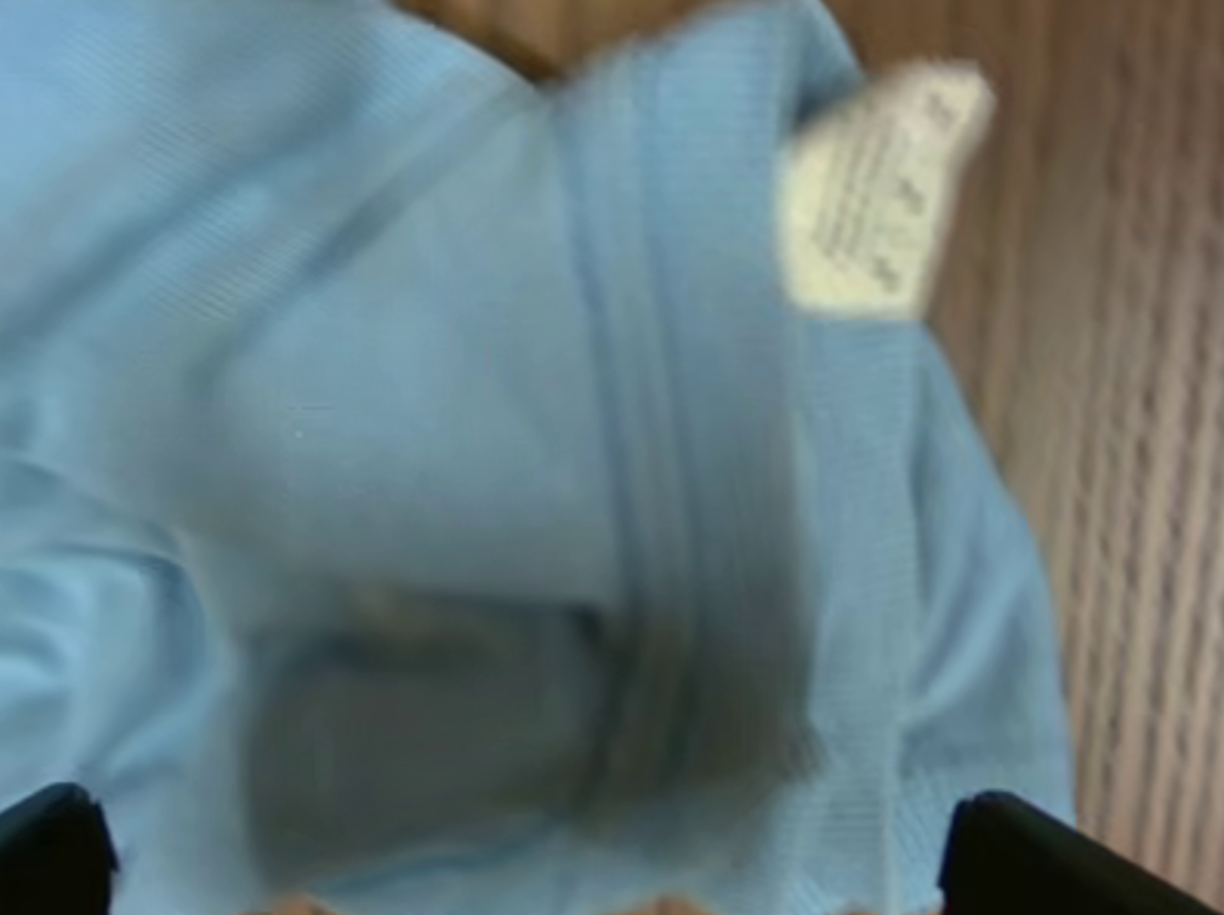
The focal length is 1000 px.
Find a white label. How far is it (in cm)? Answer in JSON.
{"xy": [877, 189], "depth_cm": 11.3}
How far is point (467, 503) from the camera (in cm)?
12.7
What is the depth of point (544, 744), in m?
0.136
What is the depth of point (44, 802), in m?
0.086
